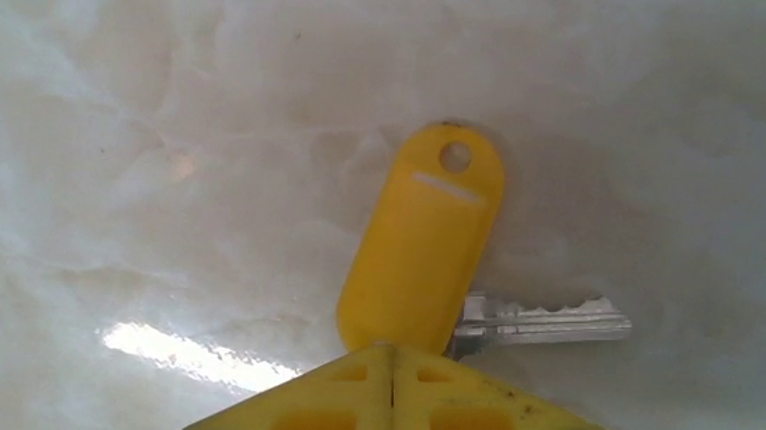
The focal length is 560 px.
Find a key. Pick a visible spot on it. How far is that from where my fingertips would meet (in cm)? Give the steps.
Where the fingertips would meet: pixel (394, 375), depth ≈ 9.3 cm
Key: pixel (489, 322), depth ≈ 11.0 cm
Forward = object depth - fingertip depth = 11.0 - 9.3 = 1.7 cm
Right of the fingertips ≈ 1.9 cm
Down from the fingertips ≈ -0.4 cm
Distance = √(forward² + right² + down²) = √(1.7² + 1.9² + (-0.4)²) = 2.6 cm
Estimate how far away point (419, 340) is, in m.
0.10
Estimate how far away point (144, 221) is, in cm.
12.0
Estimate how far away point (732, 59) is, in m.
0.10
